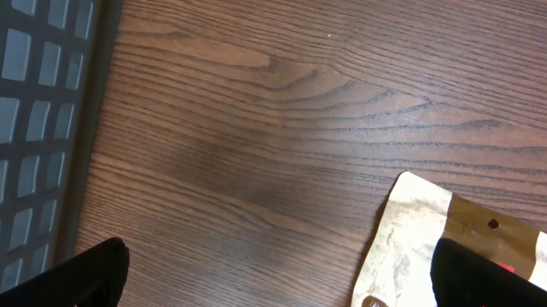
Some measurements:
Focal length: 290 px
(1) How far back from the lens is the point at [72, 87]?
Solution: 20.1 cm
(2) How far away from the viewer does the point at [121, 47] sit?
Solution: 25.2 cm
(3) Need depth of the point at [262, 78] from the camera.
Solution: 24.0 cm
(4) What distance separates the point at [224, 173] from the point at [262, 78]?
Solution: 8.6 cm
